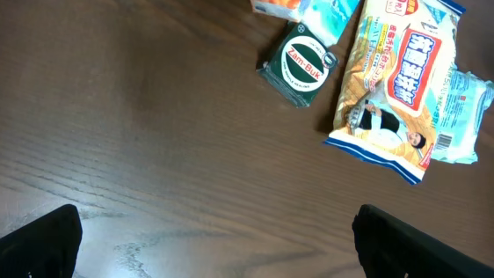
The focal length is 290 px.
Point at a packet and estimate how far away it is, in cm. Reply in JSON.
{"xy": [401, 62], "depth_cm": 29.7}
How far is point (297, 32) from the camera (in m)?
0.279
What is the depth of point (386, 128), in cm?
28.1
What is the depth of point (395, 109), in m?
0.290
